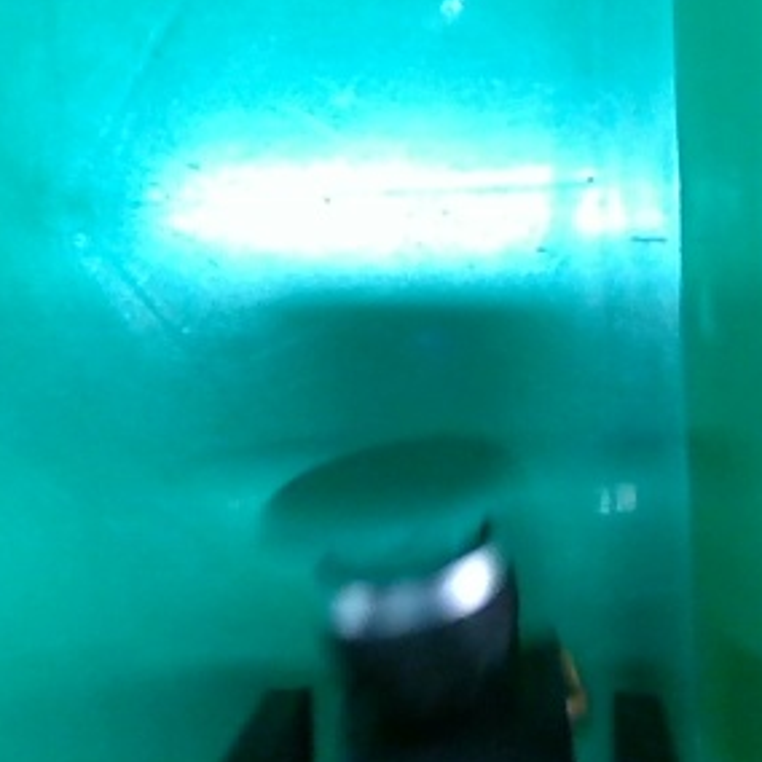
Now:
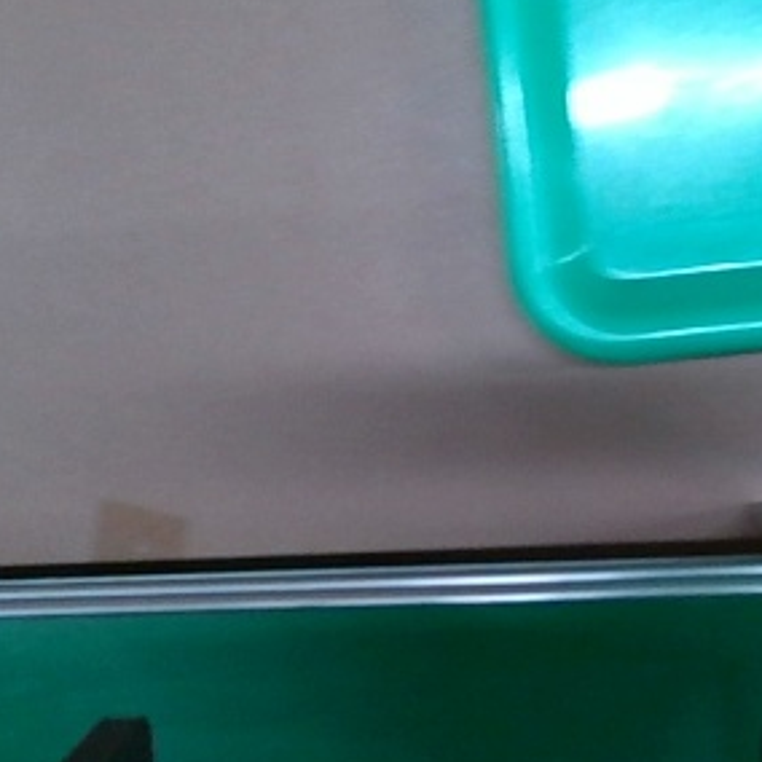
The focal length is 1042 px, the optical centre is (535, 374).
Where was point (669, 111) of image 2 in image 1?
out of view
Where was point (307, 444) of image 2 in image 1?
out of view
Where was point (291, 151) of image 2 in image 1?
out of view
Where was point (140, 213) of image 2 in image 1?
out of view
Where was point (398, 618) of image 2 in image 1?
out of view
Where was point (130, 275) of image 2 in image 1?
out of view
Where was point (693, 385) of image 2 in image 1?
out of view
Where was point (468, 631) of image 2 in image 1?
out of view
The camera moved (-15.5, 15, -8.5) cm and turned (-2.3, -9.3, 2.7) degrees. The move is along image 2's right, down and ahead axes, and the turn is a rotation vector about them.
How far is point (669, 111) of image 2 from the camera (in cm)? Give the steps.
Match in image 1: out of view, so can't triangulate
Depth by eye ≈ 29.1 cm
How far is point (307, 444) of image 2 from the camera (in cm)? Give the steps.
Match in image 1: out of view, so can't triangulate
Depth by eye ≈ 31.4 cm
